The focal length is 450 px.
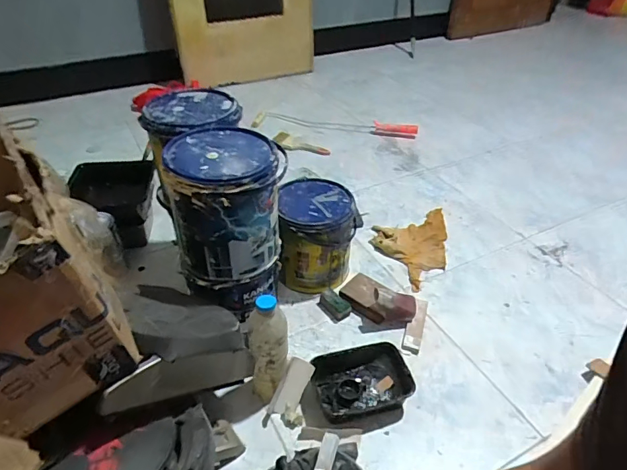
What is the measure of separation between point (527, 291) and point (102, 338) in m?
0.888

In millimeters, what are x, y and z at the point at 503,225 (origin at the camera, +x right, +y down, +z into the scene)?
(515, -26, 1217)

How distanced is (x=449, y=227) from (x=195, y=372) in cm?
79.5

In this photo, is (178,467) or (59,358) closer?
(59,358)

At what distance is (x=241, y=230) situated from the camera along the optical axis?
69.9cm

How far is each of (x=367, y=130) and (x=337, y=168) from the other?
275 millimetres

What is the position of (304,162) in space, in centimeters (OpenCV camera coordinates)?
(-3.2, -25.4, 155.5)

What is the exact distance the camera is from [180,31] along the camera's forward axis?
6.160ft

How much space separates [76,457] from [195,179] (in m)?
0.391

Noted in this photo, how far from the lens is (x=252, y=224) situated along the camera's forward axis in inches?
27.94

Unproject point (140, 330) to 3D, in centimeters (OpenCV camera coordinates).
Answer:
(-23.6, 13.0, 61.0)

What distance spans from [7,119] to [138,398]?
1.621m

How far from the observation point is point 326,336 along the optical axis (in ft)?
3.001

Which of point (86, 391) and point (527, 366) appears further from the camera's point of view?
point (527, 366)

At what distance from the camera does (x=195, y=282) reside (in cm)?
78.4

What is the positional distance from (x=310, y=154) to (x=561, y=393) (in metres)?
1.018

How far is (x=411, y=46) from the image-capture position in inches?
94.02

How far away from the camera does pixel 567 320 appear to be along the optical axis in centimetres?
95.1

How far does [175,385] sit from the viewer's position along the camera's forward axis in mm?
604

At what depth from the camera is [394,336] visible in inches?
35.48

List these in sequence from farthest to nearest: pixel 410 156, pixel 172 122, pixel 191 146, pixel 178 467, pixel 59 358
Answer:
pixel 410 156
pixel 172 122
pixel 191 146
pixel 178 467
pixel 59 358

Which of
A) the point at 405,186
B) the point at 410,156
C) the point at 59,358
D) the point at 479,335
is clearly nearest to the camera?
the point at 59,358

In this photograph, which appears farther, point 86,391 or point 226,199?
point 226,199
